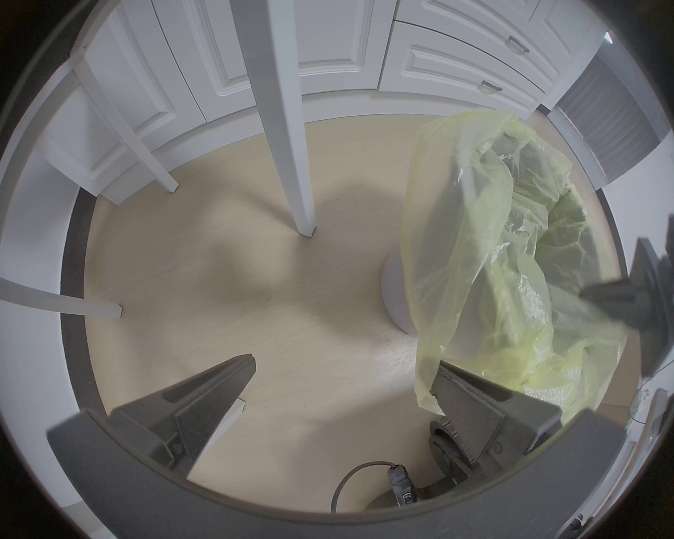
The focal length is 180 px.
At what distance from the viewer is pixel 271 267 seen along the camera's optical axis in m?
0.302

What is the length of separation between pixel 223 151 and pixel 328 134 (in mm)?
267

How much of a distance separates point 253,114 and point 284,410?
602 millimetres

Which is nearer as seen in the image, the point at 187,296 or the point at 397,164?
the point at 187,296

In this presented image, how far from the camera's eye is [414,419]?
253mm

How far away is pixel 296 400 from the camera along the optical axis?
255 millimetres

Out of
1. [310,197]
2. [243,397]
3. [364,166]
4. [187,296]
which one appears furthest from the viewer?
[364,166]

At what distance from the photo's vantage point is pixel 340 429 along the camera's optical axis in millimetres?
246

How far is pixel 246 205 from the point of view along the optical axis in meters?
0.329

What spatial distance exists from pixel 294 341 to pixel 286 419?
0.140m

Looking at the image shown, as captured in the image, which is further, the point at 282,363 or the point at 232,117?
the point at 232,117

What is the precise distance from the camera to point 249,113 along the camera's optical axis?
0.308 meters

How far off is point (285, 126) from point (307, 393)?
0.340 meters

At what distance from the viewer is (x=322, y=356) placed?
0.900ft

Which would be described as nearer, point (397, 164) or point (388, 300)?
point (388, 300)

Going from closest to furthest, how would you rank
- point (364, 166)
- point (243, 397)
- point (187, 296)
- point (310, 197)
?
point (310, 197) → point (243, 397) → point (187, 296) → point (364, 166)

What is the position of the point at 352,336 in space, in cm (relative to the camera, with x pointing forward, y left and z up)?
(28.4, -2.6, -10.7)

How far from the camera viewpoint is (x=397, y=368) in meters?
0.274

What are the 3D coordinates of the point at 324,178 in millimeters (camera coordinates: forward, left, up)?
(351, 25, 188)

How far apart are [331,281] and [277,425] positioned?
0.880ft

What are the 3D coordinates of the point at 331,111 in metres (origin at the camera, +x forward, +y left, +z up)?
(0.373, 0.012, 0.405)

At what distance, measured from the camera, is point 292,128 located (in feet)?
0.381

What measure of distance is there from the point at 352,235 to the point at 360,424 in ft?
1.095
